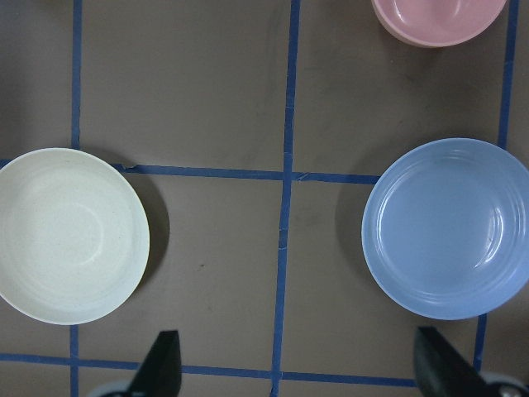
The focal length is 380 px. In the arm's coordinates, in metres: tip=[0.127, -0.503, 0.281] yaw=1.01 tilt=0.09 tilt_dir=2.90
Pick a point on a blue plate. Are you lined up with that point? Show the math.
Blue plate: at (446, 227)
Going straight down, the gripper lands at: (284, 240)
Error right in the image ≈ 0.186 m
Error up in the image ≈ 0.013 m
Image right, in the arm's axes = (cos(yaw), sin(yaw)) = (cos(1.01), sin(1.01)) = (0.532, 0.847)
Image up, in the arm's axes = (-sin(yaw), cos(yaw)) = (-0.847, 0.532)
Move = error right × image right + error up × image up = 0.186 × (0.532, 0.847) + 0.013 × (-0.847, 0.532) = (0.088, 0.164) m
Goal = tip + move = (0.127, -0.503) + (0.088, 0.164) = (0.215, -0.339) m
Length of the move = √(0.088² + 0.164²) = 0.186 m
Lined up (within 0.02 m)? 0.186 ≥ 0.02, so no
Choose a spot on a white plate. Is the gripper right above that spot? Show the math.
White plate: at (70, 236)
Going straight down, the gripper lands at: (284, 240)
Error right in the image ≈ -0.250 m
Error up in the image ≈ 0.011 m
Image right, in the arm's axes = (cos(yaw), sin(yaw)) = (cos(1.01), sin(1.01)) = (0.532, 0.847)
Image up, in the arm's axes = (-sin(yaw), cos(yaw)) = (-0.847, 0.532)
Move = error right × image right + error up × image up = -0.250 × (0.532, 0.847) + 0.011 × (-0.847, 0.532) = (-0.142, -0.206) m
Goal = tip + move = (0.127, -0.503) + (-0.142, -0.206) = (-0.015, -0.709) m
Length of the move = √((-0.142)² + (-0.206)²) = 0.250 m
Lined up (within 0.02 m)? 0.250 ≥ 0.02, so no
